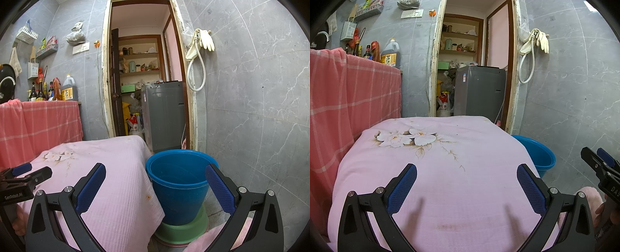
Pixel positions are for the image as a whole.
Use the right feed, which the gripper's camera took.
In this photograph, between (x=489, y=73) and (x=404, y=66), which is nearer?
(x=404, y=66)

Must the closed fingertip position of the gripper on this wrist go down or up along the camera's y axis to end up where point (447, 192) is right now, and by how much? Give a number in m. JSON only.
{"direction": "down", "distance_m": 0.047}

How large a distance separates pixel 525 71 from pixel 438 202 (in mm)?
1156

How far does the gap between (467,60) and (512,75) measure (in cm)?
133.5

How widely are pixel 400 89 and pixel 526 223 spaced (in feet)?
2.729

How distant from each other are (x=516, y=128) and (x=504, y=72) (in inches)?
27.70

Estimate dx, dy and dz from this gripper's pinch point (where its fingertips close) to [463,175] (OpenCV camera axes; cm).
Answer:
(-0.4, 3.3, 4.5)

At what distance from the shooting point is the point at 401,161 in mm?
186

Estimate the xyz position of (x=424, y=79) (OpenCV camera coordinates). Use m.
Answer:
(-0.298, -0.365, 0.749)

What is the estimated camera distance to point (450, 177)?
0.549ft

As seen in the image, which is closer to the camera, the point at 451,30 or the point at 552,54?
the point at 552,54

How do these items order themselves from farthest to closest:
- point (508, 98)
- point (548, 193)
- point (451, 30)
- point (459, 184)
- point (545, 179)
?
point (451, 30) → point (508, 98) → point (545, 179) → point (459, 184) → point (548, 193)

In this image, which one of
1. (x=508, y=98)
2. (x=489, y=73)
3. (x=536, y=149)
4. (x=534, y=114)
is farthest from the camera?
(x=489, y=73)

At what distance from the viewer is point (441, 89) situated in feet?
5.813

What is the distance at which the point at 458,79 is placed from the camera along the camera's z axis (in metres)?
1.461

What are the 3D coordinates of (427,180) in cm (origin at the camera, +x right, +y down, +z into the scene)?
(-5.6, 7.3, 15.6)

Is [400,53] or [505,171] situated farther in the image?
[400,53]

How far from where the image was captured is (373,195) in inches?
2.14

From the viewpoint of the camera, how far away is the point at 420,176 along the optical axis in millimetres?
163

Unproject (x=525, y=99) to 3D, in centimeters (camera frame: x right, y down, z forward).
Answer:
(56.2, -30.1, 100.6)

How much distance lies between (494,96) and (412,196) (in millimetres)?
1377

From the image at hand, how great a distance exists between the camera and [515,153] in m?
0.241

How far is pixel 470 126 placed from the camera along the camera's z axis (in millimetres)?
371

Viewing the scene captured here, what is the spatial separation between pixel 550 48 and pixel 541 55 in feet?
0.391

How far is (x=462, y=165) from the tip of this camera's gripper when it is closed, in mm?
68

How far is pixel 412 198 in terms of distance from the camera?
4.89 inches

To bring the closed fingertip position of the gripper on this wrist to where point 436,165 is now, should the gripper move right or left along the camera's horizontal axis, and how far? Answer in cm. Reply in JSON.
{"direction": "left", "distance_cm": 4.8}
